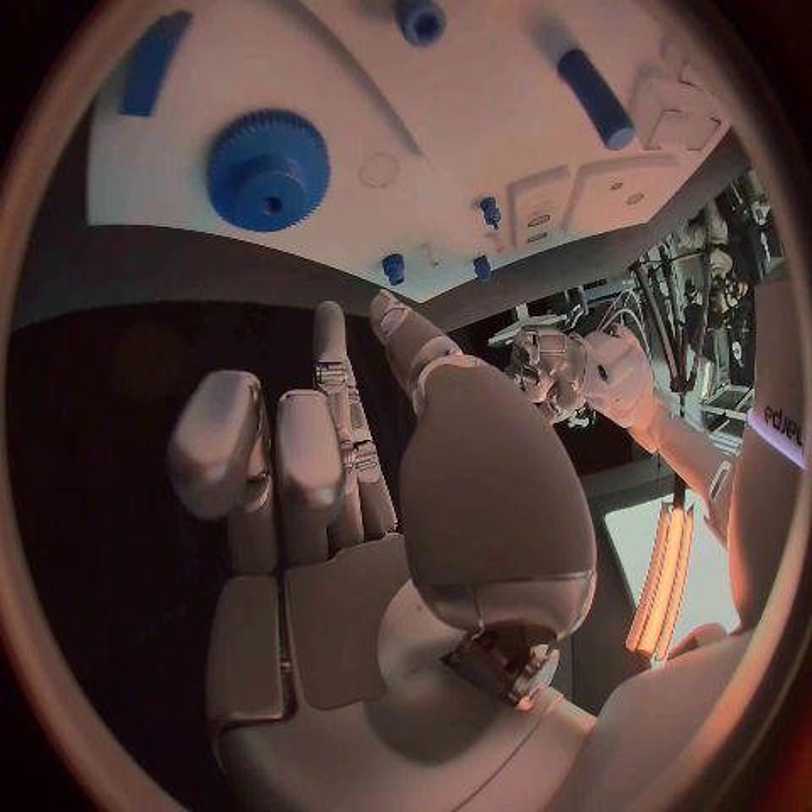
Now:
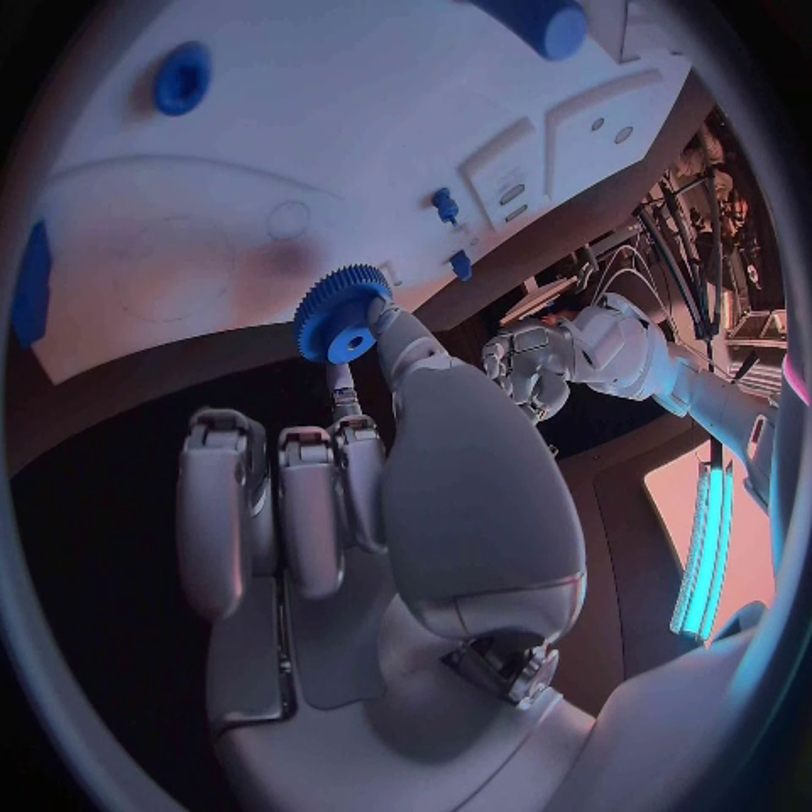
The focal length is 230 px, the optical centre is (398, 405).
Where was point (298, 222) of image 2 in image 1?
[386, 177]
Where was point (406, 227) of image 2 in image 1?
[455, 218]
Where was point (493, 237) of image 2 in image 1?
[513, 252]
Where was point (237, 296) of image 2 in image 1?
[305, 220]
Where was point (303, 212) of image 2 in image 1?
[394, 170]
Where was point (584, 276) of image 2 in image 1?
[574, 317]
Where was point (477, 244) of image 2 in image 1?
[501, 253]
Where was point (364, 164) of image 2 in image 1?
[452, 156]
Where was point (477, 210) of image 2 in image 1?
[509, 225]
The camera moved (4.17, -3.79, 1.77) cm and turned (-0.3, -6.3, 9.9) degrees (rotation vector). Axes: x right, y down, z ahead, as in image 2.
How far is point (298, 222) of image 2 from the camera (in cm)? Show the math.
Same point in image 1: (386, 177)
Lens distortion: too large to triangulate
Depth ≈ 10.8 cm
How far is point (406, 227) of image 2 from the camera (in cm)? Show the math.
Same point in image 1: (455, 218)
Lens distortion: too large to triangulate
Depth ≈ 16.1 cm
